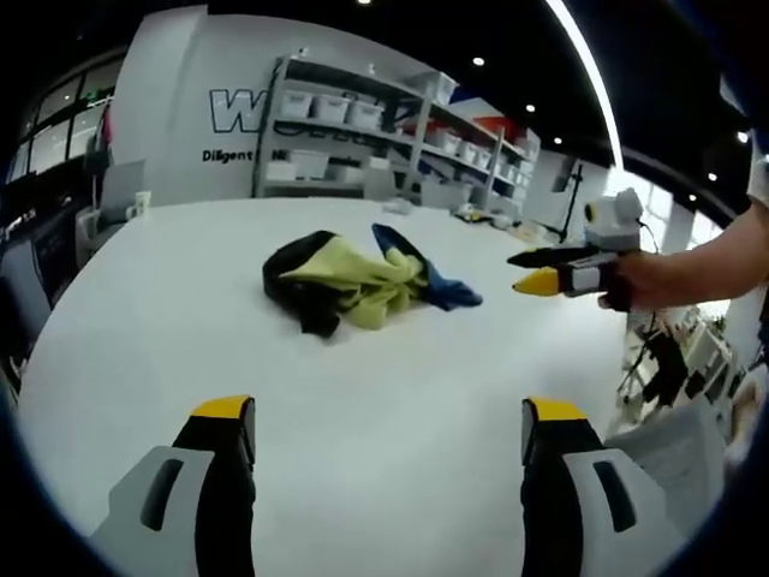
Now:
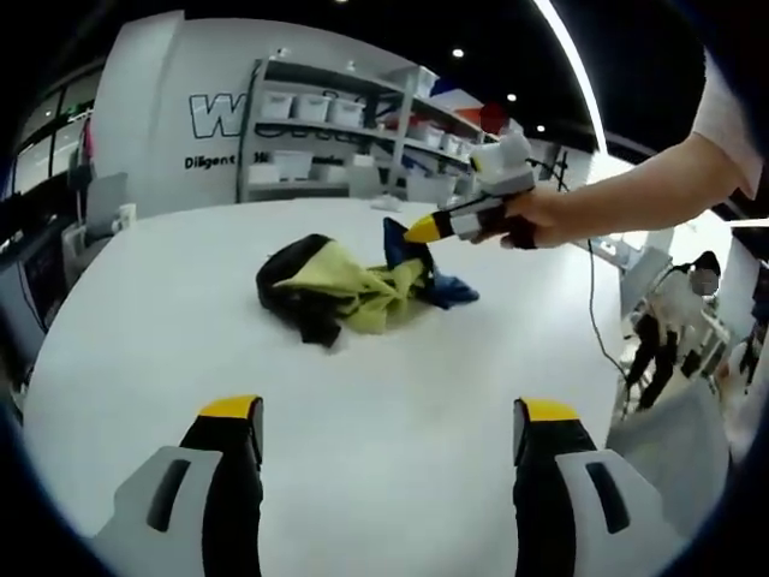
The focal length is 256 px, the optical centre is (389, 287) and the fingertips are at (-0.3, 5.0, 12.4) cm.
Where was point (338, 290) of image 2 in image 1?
[340, 283]
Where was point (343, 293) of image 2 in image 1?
[344, 287]
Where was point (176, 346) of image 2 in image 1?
[179, 327]
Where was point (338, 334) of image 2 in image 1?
[336, 326]
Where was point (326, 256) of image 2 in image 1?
[330, 250]
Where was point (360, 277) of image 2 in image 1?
[362, 272]
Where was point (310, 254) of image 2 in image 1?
[316, 248]
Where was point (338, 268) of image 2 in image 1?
[340, 262]
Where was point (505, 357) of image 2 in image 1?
[502, 359]
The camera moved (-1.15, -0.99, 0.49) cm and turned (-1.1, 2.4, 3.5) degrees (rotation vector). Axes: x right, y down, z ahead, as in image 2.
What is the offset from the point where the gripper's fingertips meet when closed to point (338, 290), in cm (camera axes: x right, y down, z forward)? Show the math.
Same point in image 1: (340, 283)
Lens distortion: too large to triangulate
Depth ~ 29.7 cm
Right of the camera = (x - centre x) * depth / focal length = (338 - 389) * 29.7 / 256 = -5.9 cm
Down from the camera = (y - centre y) * depth / focal length = (290 - 287) * 29.7 / 256 = 0.3 cm
From the fingertips = (right, down, depth) - fingertips = (-5.9, 0.3, 29.7) - (-0.3, 5.0, 12.4) = (-5.6, -4.7, 17.3) cm
Is that point where the fingertips would close? no
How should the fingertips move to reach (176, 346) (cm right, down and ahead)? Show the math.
Same point in image 1: (179, 327)
Lens distortion: too large to triangulate
Depth ~ 20.7 cm
Right of the camera ~ -24.1 cm
Down from the camera ~ 6.6 cm
From the fingertips = (right, down, depth) - fingertips = (-24.1, 6.6, 20.7) - (-0.3, 5.0, 12.4) = (-23.8, 1.6, 8.3) cm
Is that point where the fingertips would close? no
